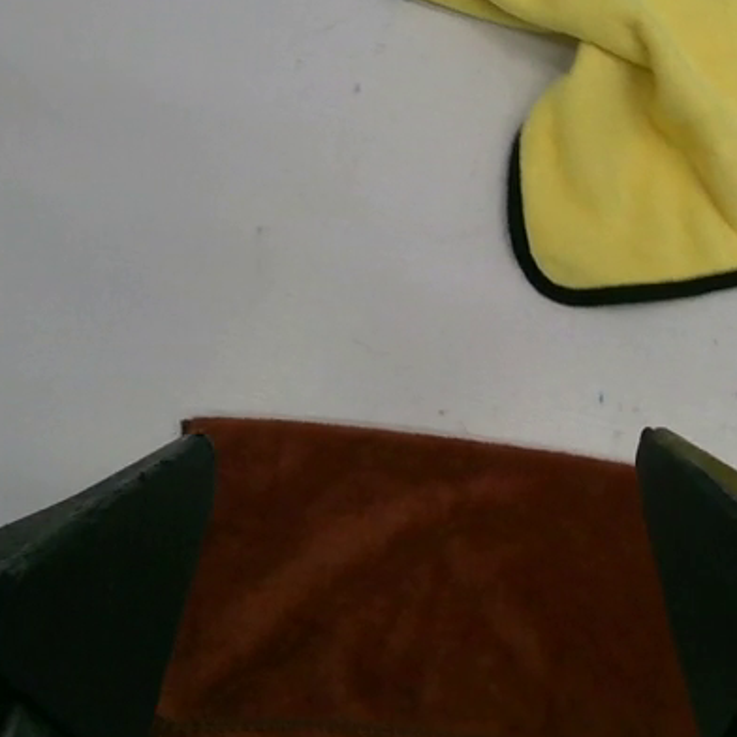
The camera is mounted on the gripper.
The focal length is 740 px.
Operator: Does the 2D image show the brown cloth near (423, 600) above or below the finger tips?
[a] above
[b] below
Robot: [b]
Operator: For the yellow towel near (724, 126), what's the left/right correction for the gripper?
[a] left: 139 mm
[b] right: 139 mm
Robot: [b]
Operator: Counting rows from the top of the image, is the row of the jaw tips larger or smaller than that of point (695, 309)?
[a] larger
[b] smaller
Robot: [a]
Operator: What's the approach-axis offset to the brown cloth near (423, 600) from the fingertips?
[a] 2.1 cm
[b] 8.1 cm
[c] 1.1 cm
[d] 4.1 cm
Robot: [d]
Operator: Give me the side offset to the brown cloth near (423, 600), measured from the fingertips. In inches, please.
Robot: left: 0.4 in
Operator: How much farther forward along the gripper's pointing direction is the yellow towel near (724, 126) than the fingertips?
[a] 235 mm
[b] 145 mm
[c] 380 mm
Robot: [a]
